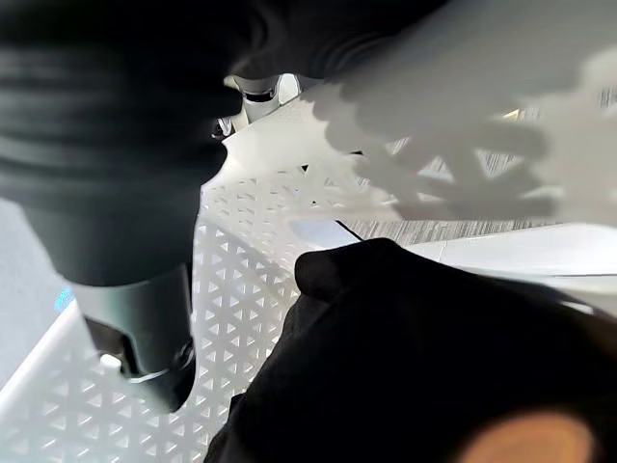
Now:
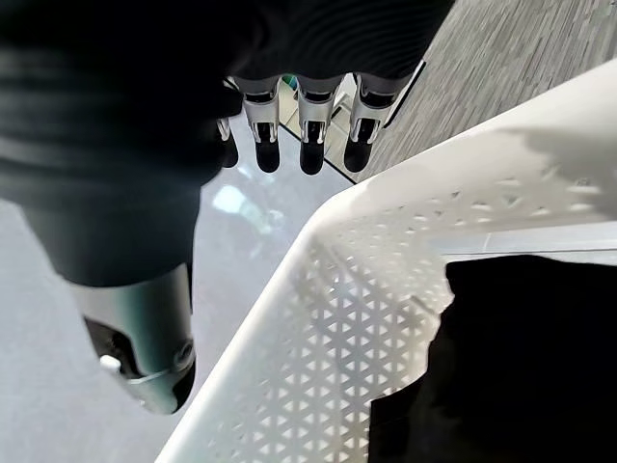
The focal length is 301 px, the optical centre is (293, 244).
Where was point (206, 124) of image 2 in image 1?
on the gripper
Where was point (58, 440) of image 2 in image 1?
out of view
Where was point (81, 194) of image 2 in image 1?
on the gripper
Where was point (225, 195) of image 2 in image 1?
hidden
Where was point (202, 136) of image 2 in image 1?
on the gripper
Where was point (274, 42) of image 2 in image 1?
on the gripper
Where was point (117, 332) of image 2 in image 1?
on the gripper
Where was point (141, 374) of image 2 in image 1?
on the gripper
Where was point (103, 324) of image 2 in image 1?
on the gripper
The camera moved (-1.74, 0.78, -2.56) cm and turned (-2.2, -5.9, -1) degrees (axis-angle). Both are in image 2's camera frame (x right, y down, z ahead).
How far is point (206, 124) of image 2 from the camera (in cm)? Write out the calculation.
Match in image 1: it moves with the camera, so can't triangulate
Estimated depth ≈ 6.2 cm
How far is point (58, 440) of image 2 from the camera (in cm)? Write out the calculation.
Match in image 1: out of view, so can't triangulate
Estimated depth ≈ 39.2 cm
